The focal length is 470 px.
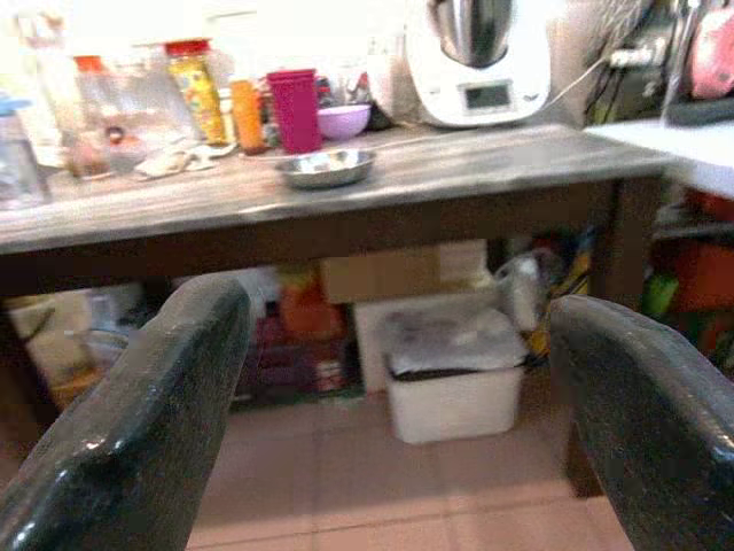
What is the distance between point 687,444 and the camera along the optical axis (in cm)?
6.1

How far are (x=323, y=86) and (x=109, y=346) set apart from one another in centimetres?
80.7

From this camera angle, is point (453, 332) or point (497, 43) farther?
point (453, 332)

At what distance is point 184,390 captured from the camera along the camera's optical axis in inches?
2.63

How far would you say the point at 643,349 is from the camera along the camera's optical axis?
0.072 meters

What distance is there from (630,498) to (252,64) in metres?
1.278

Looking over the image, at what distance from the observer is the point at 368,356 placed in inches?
49.50

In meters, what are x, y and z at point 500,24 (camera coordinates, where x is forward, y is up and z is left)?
(0.927, 0.510, -0.262)

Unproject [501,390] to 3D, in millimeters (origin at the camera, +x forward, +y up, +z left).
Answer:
(1074, -268, -304)

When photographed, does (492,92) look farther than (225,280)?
Yes

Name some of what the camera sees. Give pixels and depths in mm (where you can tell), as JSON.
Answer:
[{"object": "dark pink plastic cup", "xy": [297, 108], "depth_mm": 910}, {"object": "small shiny metal bowl", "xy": [327, 169]}, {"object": "display", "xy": [487, 98], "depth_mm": 951}, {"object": "grey lid", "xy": [453, 367], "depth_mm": 1029}]

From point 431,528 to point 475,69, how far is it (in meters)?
0.966

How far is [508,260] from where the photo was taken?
1191 millimetres

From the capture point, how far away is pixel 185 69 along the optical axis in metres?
1.083

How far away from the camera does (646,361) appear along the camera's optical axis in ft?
0.230

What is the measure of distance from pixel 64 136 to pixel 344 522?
3.189 feet

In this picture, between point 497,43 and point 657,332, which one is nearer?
point 657,332

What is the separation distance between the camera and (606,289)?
73.7 cm
